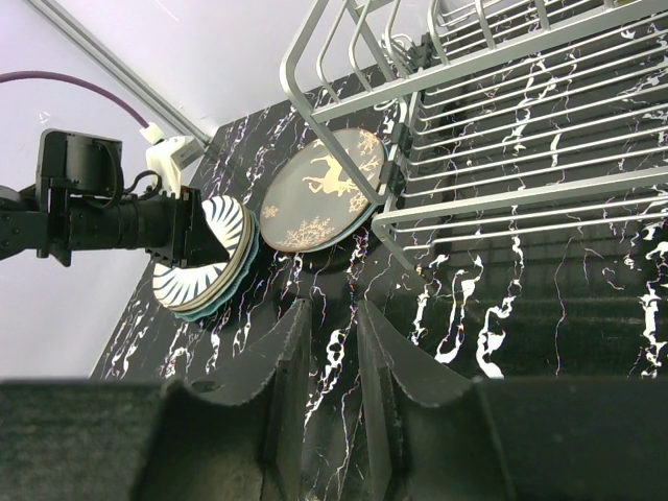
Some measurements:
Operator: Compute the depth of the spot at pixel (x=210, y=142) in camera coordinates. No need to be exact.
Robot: 1.04 meters
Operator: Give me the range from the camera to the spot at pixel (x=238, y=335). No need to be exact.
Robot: 0.56 meters
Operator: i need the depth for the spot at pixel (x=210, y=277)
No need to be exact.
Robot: 0.60 meters
